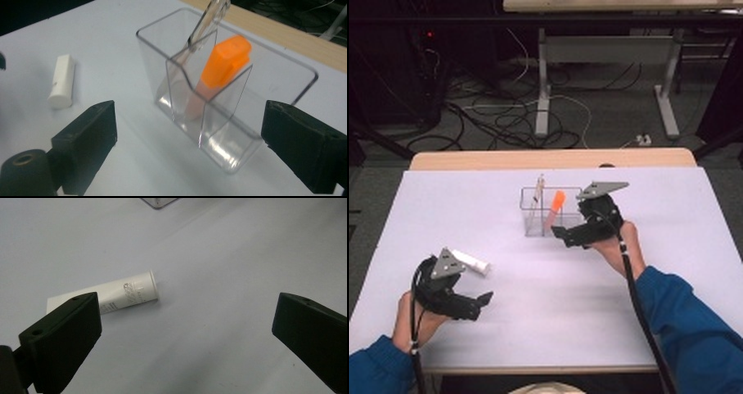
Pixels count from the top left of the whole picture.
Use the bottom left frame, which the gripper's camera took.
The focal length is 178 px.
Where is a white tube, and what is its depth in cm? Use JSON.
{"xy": [123, 293], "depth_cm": 14.1}
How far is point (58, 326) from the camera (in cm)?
6.2
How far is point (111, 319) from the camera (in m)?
0.155
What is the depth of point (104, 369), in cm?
13.6
